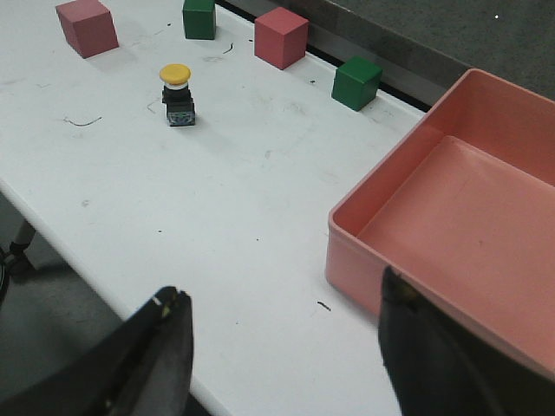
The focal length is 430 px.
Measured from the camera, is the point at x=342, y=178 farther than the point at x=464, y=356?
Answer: yes
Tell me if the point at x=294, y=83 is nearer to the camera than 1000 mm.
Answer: yes
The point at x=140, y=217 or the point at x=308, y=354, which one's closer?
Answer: the point at x=308, y=354
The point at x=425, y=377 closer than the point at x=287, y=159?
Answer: yes
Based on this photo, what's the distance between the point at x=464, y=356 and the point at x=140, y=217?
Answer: 444 mm
